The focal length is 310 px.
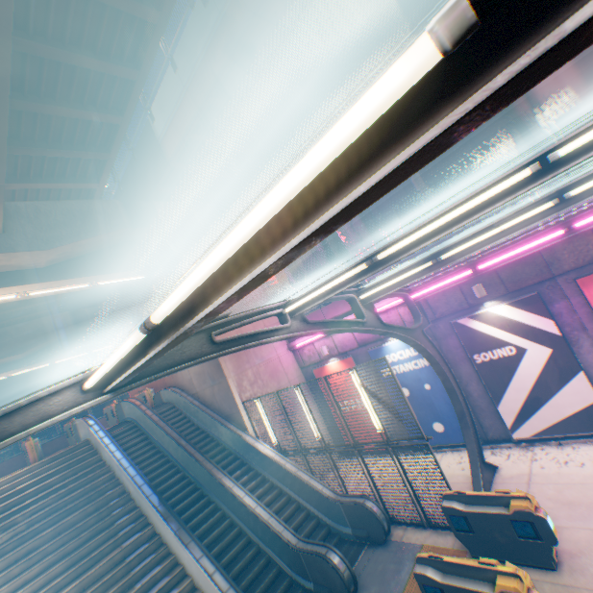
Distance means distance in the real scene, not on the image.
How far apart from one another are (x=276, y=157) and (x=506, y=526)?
1427 centimetres

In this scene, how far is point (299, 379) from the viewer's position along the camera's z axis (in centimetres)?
1607

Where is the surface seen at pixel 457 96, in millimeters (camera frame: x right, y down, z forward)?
(508, -631, 969)

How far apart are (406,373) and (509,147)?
24844mm

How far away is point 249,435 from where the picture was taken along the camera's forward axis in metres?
12.8

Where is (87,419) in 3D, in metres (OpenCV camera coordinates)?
(-9.10, 5.35, 13.34)

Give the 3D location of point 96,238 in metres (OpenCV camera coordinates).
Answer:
(-8.30, -2.39, 12.58)

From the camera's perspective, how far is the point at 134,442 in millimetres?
13463

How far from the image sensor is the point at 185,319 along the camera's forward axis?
2.34 meters

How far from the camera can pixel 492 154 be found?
26930mm

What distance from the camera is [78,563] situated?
27.9 feet

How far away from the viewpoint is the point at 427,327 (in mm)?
10625

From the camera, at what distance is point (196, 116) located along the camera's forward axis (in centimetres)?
1139

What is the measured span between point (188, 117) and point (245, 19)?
3.96 metres

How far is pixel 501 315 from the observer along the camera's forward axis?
998cm

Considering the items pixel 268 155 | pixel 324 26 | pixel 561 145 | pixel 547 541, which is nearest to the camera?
pixel 561 145

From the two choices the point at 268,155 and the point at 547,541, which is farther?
the point at 268,155

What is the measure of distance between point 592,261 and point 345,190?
10634 mm

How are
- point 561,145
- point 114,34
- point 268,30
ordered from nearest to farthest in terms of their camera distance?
point 561,145
point 114,34
point 268,30

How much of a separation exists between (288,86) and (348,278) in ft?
32.8

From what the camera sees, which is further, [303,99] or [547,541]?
[303,99]

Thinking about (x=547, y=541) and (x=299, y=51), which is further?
(x=299, y=51)

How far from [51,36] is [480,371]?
51.0ft
